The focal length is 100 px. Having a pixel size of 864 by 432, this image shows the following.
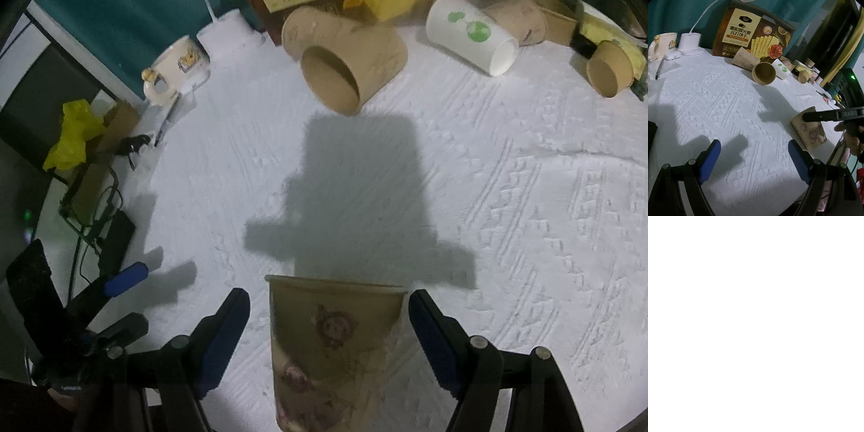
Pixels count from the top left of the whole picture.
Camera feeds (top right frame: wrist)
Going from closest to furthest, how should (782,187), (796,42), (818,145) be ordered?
1. (782,187)
2. (818,145)
3. (796,42)

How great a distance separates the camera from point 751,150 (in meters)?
0.156

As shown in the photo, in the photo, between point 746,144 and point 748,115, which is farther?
point 748,115

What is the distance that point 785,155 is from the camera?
6.95 inches

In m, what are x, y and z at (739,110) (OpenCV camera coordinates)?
(-0.034, 0.005, 0.205)

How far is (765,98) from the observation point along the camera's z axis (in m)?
0.279

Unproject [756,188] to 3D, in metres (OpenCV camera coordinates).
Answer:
(0.001, 0.116, 0.113)

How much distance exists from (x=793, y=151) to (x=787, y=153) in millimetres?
96

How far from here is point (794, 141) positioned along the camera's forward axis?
4.10 inches

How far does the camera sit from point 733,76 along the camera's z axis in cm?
28.8

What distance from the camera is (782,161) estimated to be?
0.164 metres

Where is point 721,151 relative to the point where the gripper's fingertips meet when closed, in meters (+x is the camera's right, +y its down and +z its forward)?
(-0.047, 0.022, 0.005)

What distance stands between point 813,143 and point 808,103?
0.249 metres

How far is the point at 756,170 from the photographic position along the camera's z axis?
0.441 feet

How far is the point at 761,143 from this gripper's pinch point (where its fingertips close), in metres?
0.051

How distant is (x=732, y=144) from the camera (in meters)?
0.149

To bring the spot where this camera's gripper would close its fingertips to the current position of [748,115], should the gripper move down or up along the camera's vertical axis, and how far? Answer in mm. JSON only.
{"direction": "up", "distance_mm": 27}

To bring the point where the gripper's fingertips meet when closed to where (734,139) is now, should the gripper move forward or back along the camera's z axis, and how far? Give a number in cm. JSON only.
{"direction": "forward", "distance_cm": 2.9}

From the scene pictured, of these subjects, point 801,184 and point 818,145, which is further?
point 818,145

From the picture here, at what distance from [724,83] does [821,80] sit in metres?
0.701

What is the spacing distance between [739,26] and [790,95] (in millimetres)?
332

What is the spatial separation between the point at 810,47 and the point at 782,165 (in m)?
1.465

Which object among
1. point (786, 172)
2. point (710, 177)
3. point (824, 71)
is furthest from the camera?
point (824, 71)

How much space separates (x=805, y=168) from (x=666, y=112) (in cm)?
20.7

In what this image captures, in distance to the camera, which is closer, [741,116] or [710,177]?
[710,177]

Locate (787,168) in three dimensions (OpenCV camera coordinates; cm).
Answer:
(5.7, 11.0, 15.6)

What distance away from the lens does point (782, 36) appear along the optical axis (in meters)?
0.381
